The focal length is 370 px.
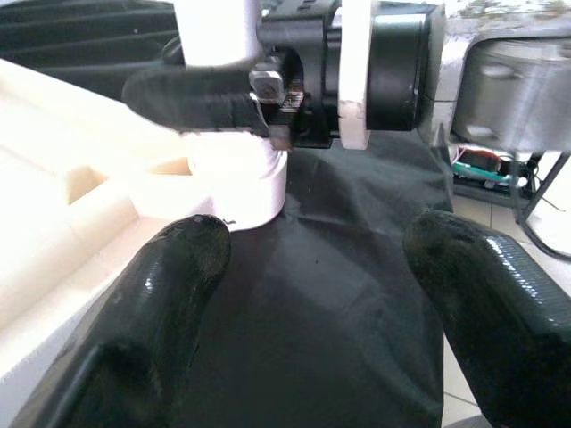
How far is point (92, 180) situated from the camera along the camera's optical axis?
231 mm

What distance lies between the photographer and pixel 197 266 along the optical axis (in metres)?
0.08

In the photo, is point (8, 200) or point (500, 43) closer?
point (500, 43)

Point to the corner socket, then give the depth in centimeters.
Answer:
[234, 183], 20.3 centimeters

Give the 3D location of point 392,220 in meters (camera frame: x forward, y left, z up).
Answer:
(0.242, -0.070, -0.006)

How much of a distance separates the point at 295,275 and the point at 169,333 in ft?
0.50

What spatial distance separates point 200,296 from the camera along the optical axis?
79mm

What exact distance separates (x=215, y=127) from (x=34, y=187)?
0.567 ft

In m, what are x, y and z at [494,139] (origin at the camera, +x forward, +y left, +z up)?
(0.120, -0.069, 0.024)

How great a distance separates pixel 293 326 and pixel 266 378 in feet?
0.10

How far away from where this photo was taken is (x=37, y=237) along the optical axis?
0.18 metres

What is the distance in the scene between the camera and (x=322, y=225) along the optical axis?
239 mm

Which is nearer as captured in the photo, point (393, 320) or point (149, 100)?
point (149, 100)

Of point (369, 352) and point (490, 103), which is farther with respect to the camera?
point (369, 352)

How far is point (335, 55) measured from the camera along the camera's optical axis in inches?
5.04

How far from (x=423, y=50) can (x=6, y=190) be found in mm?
268

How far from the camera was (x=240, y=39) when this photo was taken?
0.14 metres

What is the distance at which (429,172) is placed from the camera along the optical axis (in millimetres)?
282
